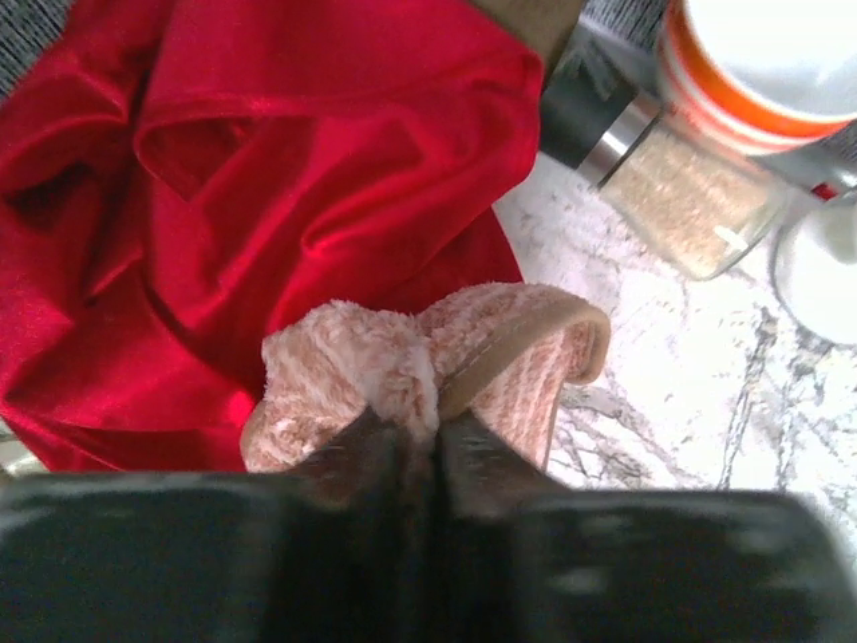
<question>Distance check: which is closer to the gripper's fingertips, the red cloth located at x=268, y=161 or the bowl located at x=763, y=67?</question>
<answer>red cloth</answer>
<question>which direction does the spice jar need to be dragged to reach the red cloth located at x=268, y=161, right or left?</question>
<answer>left</answer>
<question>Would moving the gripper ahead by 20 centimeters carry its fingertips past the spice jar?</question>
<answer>yes</answer>
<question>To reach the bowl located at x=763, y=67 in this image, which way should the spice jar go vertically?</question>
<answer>up</answer>
